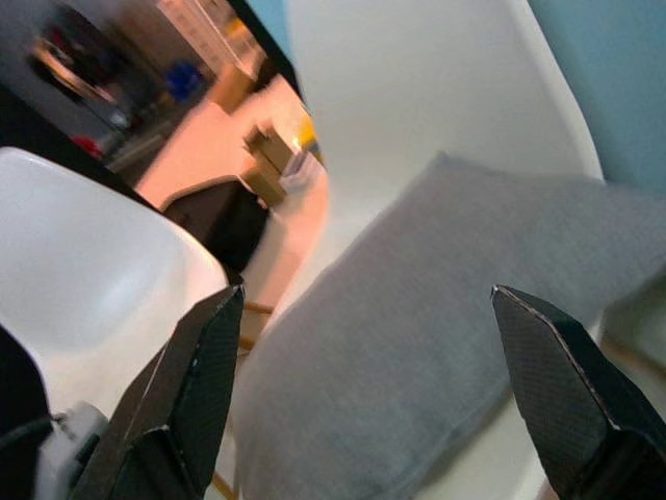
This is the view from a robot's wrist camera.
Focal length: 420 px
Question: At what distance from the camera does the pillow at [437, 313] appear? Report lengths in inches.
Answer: 14.1 in

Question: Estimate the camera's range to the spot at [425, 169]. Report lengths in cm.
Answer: 49.5 cm

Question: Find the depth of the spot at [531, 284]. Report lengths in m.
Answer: 0.317 m

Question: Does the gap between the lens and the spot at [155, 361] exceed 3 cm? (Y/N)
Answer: Y

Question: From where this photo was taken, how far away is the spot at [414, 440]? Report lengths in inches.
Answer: 12.3 in

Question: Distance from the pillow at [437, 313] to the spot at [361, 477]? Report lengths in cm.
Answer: 14.1 cm

